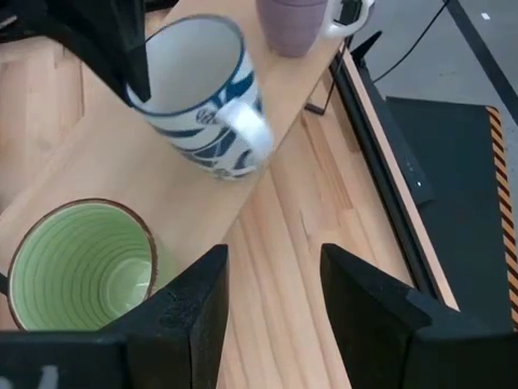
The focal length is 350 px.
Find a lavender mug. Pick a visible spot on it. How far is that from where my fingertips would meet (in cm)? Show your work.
Where the fingertips would meet: at (278, 256), depth: about 10.9 cm
Lavender mug: at (297, 21), depth: about 32.1 cm
Ahead = object depth - fingertip depth = 32.1 - 10.9 = 21.2 cm
Right of the fingertips: about 3.8 cm
Down from the fingertips: about -17.9 cm
Straight-line distance = sqrt(ahead^2 + right^2 + down^2) = sqrt(21.2^2 + 3.8^2 + (-17.9)^2) = 28.0 cm
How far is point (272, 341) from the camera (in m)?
0.42
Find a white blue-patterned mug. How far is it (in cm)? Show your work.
Pixel: (201, 109)
Opposite edges: (144, 117), (256, 84)
Size in pixels = sqrt((256 - 144)^2 + (117 - 84)^2) = 117 px
Actual size: about 7.6 cm
Distance = focal length * actual size / size in pixels = 350 * 7.6 / 117 = 22.7 cm
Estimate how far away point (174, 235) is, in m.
0.32
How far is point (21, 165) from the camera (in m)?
0.52
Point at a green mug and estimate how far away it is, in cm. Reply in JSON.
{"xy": [91, 265], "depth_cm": 26.2}
